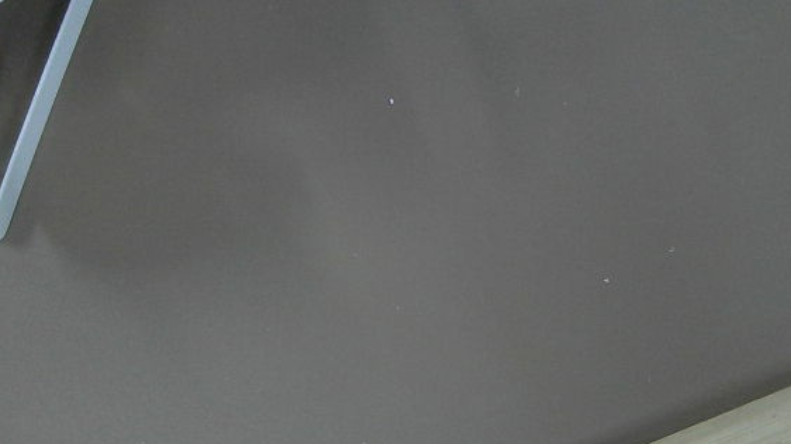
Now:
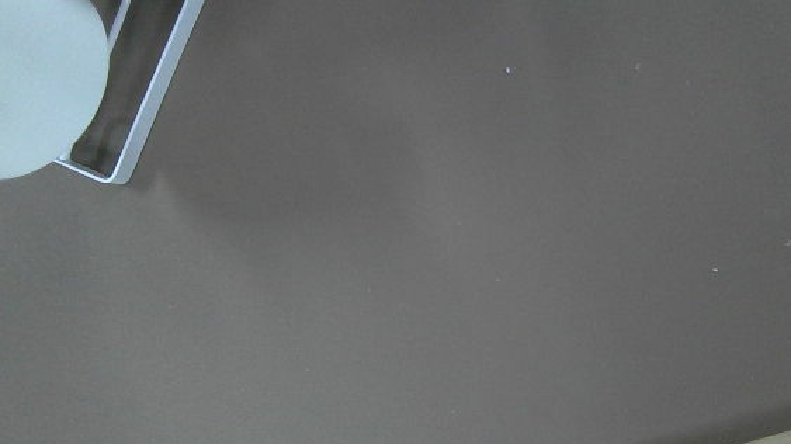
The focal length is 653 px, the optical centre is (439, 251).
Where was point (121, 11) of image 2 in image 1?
out of view
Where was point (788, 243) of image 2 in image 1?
[671, 249]
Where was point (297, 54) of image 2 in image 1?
[175, 95]
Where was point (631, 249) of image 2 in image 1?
[525, 266]
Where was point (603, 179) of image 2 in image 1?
[492, 200]
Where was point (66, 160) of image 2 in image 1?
out of view
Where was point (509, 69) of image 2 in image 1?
[392, 100]
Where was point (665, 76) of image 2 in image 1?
[543, 98]
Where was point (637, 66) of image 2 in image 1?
[516, 90]
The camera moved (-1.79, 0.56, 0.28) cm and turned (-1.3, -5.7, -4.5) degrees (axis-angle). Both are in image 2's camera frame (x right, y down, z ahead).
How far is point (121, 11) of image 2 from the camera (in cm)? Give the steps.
Same point in image 1: out of view, so can't triangulate
Estimated depth ≈ 29.9 cm
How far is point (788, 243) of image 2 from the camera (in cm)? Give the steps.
Same point in image 1: (671, 249)
Lens distortion: small
With the camera's turn undone = (671, 249) rotated by (1.3, 5.7, 4.5) degrees = (747, 255)
Disparity in x = 747 - 788 = -41 px
Pixels from centre = 747 - 439 = 308 px
Depth = (focal length * move right - pixels from centre * move ahead) / disparity = (653 * (-1.79) - 308 * 0.28) / (-41) = (-1168.87 - 86.24) / (-41) = -1255.11 / (-41) = 30.6 cm
